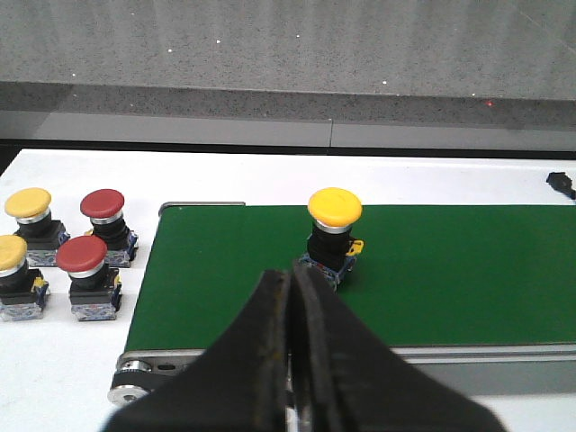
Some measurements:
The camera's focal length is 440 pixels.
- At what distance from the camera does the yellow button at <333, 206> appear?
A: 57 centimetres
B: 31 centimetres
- B
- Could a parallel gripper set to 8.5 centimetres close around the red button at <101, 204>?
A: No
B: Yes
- B
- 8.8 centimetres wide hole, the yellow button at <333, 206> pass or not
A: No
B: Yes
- B
